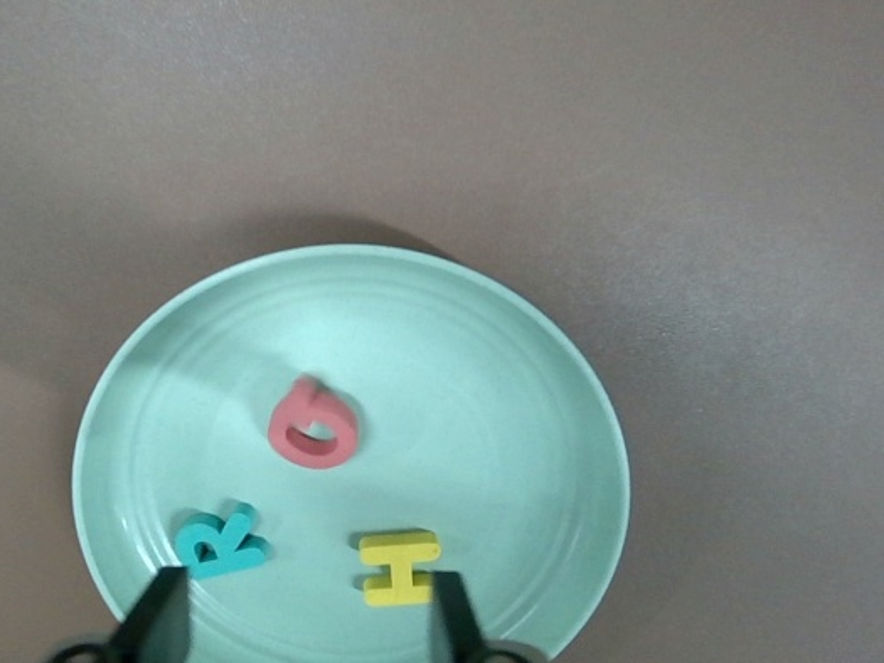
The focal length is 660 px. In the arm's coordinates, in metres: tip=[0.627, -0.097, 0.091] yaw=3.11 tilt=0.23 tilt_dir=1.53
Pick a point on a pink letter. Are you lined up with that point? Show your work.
Pink letter: pixel (315, 424)
Spot straight below the gripper: (323, 467)
Gap right in the picture ≈ -0.003 m
Gap up in the picture ≈ 0.016 m
Picture right, in the arm's axes = (cos(yaw), sin(yaw)) = (cos(3.11), sin(3.11)) = (-1.000, 0.032)
Picture up, in the arm's axes = (-sin(yaw), cos(yaw)) = (-0.032, -1.000)
Move = gap right × picture right + gap up × picture up = -0.003 × (-1.000, 0.032) + 0.016 × (-0.032, -1.000) = (0.002, -0.016) m
New position = tip + move = (0.627, -0.097) + (0.002, -0.016) = (0.629, -0.113) m
Length of the move = √(0.002² + (-0.016)²) = 0.016 m
Lined up (within 0.02 m)? 0.016 < 0.02, so yes
